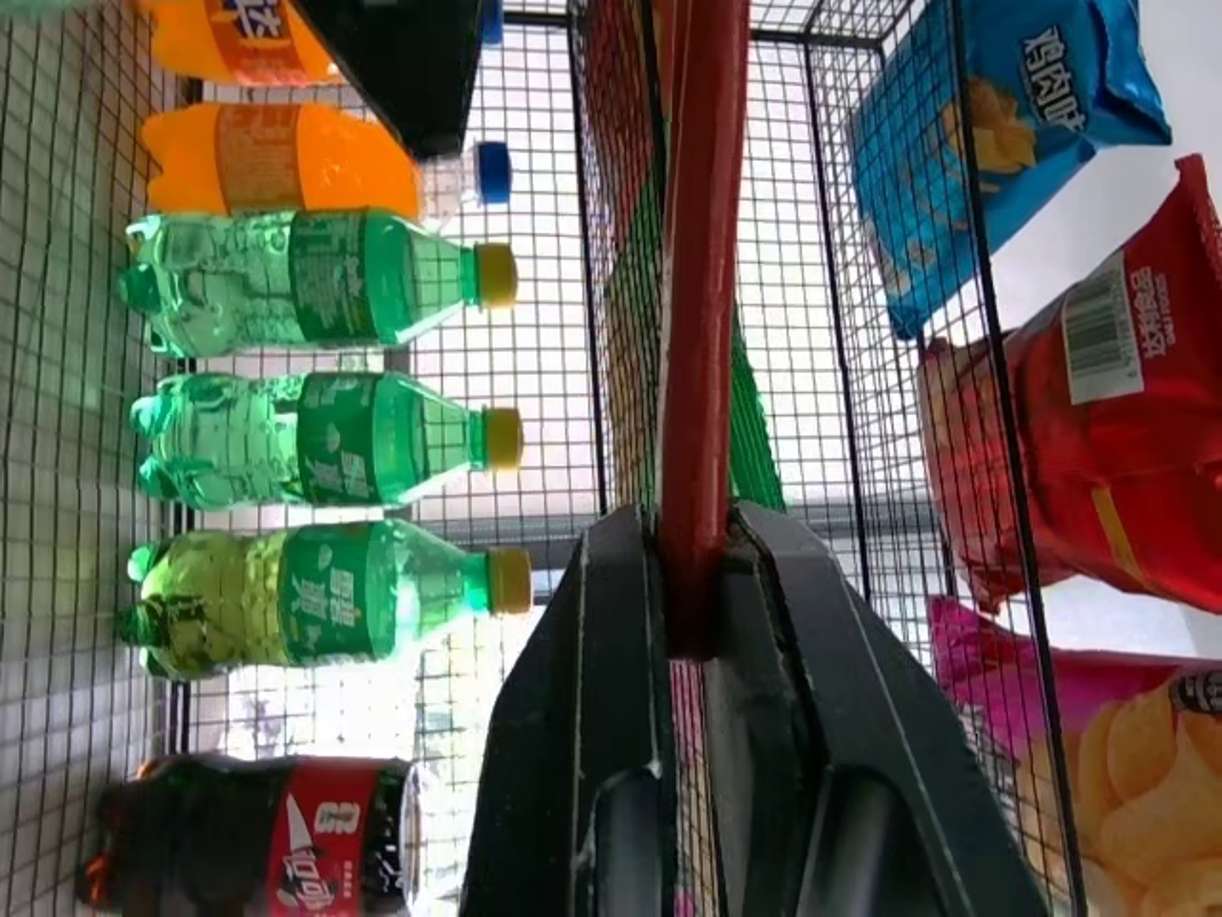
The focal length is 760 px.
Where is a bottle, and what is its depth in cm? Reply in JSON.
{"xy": [287, 277], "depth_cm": 30.8}
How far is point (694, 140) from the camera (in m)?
0.083
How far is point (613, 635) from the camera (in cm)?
7.0
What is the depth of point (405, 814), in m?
0.287
